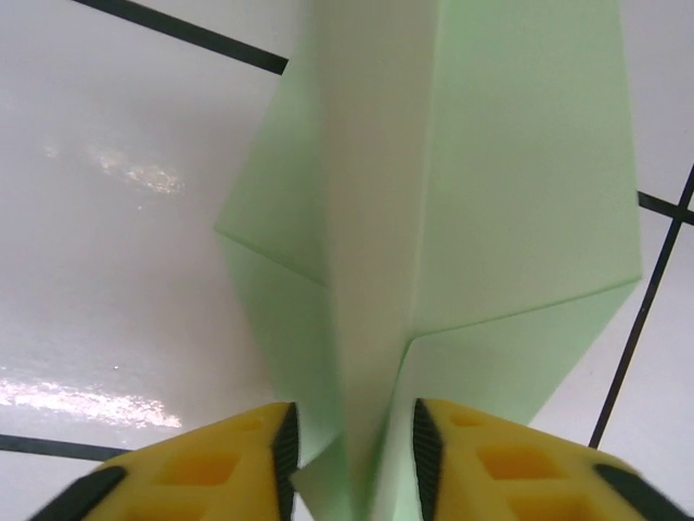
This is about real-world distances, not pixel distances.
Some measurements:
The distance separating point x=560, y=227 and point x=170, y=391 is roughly 4.4 inches.
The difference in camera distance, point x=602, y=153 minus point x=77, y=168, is 1.1 inches.
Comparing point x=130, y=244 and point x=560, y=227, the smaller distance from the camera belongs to point x=130, y=244.
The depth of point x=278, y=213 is 4.0 inches.
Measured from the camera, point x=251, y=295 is 4.1 inches away.
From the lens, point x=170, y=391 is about 4.1 inches away.
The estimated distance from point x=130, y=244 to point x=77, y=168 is 0.8 inches.
